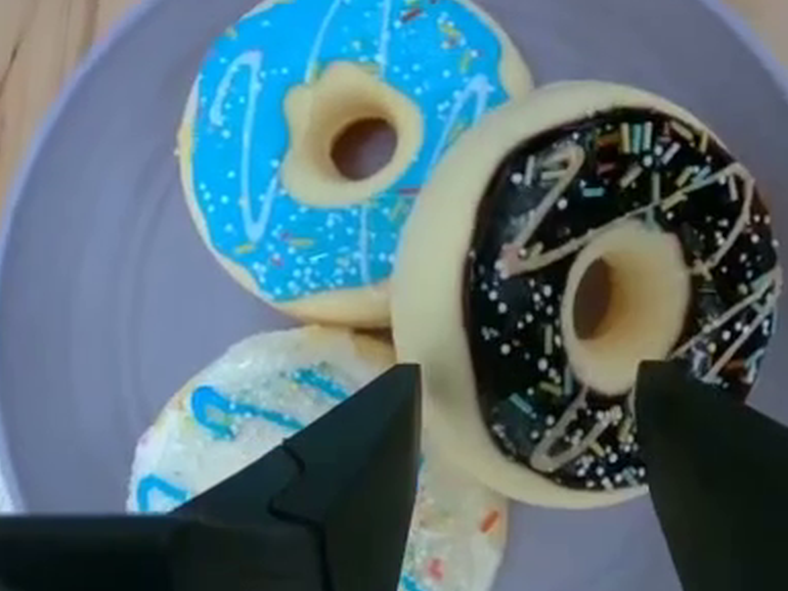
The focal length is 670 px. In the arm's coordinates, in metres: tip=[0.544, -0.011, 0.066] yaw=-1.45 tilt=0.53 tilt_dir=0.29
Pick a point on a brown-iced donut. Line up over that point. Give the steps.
Brown-iced donut: pixel (602, 295)
Where the gripper would land: (535, 396)
Gap right in the picture ≈ 0.013 m
Gap up in the picture ≈ 0.019 m
Picture right, in the arm's axes = (cos(yaw), sin(yaw)) = (cos(-1.45), sin(-1.45)) = (0.121, -0.993)
Picture up, in the arm's axes = (-sin(yaw), cos(yaw)) = (0.993, 0.121)
Move = gap right × picture right + gap up × picture up = 0.013 × (0.121, -0.993) + 0.019 × (0.993, 0.121) = (0.020, -0.011) m
Goal = tip + move = (0.544, -0.011) + (0.020, -0.011) = (0.564, -0.022) m
Length of the move = √(0.020² + (-0.011)²) = 0.023 m
Already lined up (within 0.02 m)? 0.023 ≥ 0.02, so no
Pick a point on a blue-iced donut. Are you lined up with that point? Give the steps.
Blue-iced donut: pixel (342, 140)
Where the gripper would land: (535, 396)
Gap right in the picture ≈ -0.044 m
Gap up in the picture ≈ 0.060 m
Picture right, in the arm's axes = (cos(yaw), sin(yaw)) = (cos(-1.45), sin(-1.45)) = (0.121, -0.993)
Picture up, in the arm's axes = (-sin(yaw), cos(yaw)) = (0.993, 0.121)
Move = gap right × picture right + gap up × picture up = -0.044 × (0.121, -0.993) + 0.060 × (0.993, 0.121) = (0.054, 0.051) m
Goal = tip + move = (0.544, -0.011) + (0.054, 0.051) = (0.598, 0.040) m
Length of the move = √(0.054² + 0.051²) = 0.074 m
Lined up (within 0.02 m)? 0.074 ≥ 0.02, so no
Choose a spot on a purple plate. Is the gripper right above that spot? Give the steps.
Purple plate: pixel (80, 295)
Where the gripper would land: (535, 396)
Gap right in the picture ≈ -0.110 m
Gap up in the picture ≈ 0.024 m
Picture right, in the arm's axes = (cos(yaw), sin(yaw)) = (cos(-1.45), sin(-1.45)) = (0.121, -0.993)
Picture up, in the arm's axes = (-sin(yaw), cos(yaw)) = (0.993, 0.121)
Move = gap right × picture right + gap up × picture up = -0.110 × (0.121, -0.993) + 0.024 × (0.993, 0.121) = (0.011, 0.112) m
Goal = tip + move = (0.544, -0.011) + (0.011, 0.112) = (0.555, 0.101) m
Length of the move = √(0.011² + 0.112²) = 0.113 m
Lined up (within 0.02 m)? 0.113 ≥ 0.02, so no
